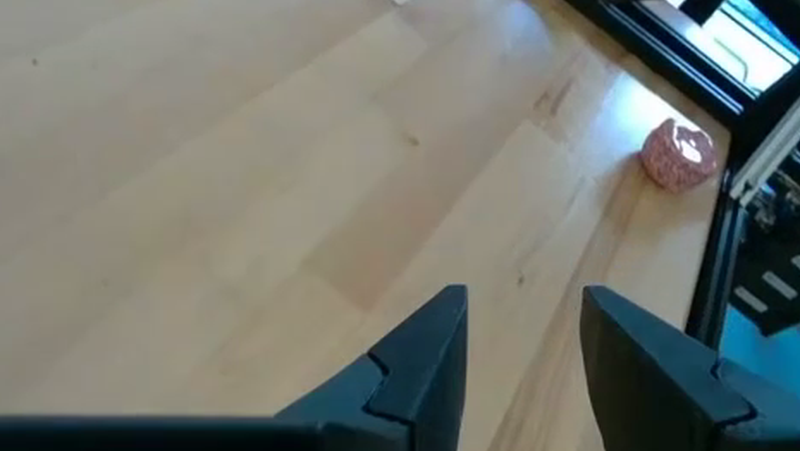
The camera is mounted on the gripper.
Operator: How wide is the pink ball from the gripper's point of view in inches?
Robot: 2.4 inches.
Operator: If I'm looking through this camera, how far away is the pink ball in inches?
Robot: 18.6 inches.
